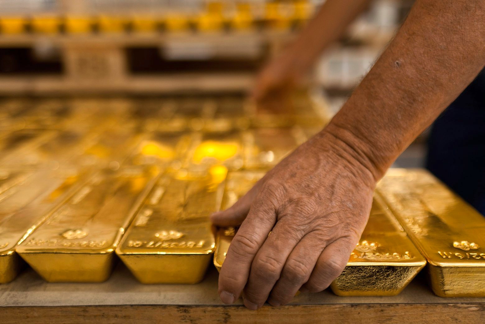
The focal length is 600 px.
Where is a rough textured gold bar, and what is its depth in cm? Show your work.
Pixel: (87, 229)
Opposite edges: (40, 275), (143, 171)
Size in the image = √((143 - 40)² + (275 - 171)²) = 146 px
True size ≈ 13.0 cm
Distance from the camera = focal length · true size / size in the image = 600 · 13.0 / 146 = 53.4 cm
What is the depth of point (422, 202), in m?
0.59
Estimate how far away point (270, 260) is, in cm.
45.7
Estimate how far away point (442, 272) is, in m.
0.48
